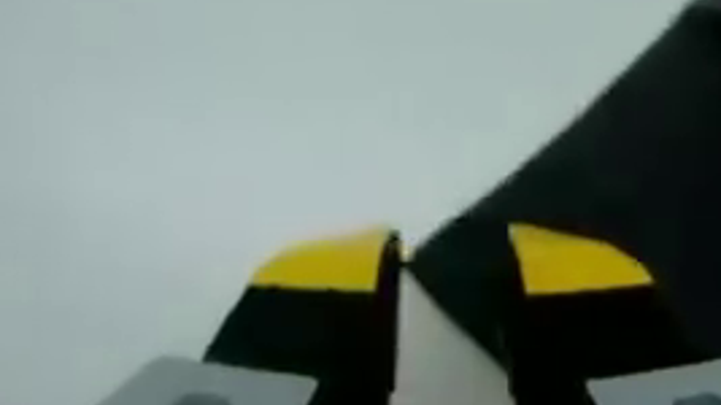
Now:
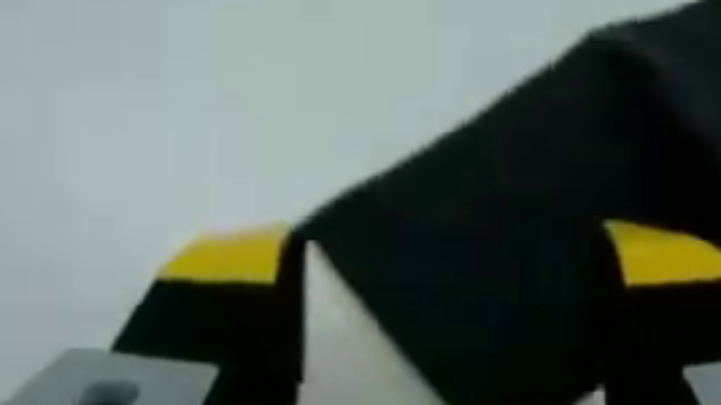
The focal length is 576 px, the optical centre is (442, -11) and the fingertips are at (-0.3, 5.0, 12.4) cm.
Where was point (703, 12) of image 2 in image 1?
out of view
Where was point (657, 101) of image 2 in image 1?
out of view
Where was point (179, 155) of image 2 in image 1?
[246, 177]
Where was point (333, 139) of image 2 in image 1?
[418, 146]
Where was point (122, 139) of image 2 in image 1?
[181, 168]
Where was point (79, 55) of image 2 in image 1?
[122, 87]
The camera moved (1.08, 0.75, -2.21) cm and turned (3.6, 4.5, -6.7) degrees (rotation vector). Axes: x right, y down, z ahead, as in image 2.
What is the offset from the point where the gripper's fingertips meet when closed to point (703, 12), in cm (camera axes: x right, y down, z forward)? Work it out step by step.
Match in image 1: out of view, so can't triangulate
Depth by eye ~ 20.8 cm
Right of the camera ~ 10.2 cm
Down from the camera ~ 0.9 cm
From the fingertips = (right, down, depth) - fingertips = (10.2, 0.9, 20.8) - (-0.3, 5.0, 12.4) = (10.5, -4.1, 8.4) cm
Is that point where the fingertips would close? no
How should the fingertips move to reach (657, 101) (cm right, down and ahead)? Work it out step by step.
Match in image 1: out of view, so can't triangulate
Depth by eye ~ 18.0 cm
Right of the camera ~ 7.2 cm
Down from the camera ~ 3.7 cm
From the fingertips = (right, down, depth) - fingertips = (7.2, 3.7, 18.0) - (-0.3, 5.0, 12.4) = (7.5, -1.3, 5.6) cm
Is that point where the fingertips would close? no
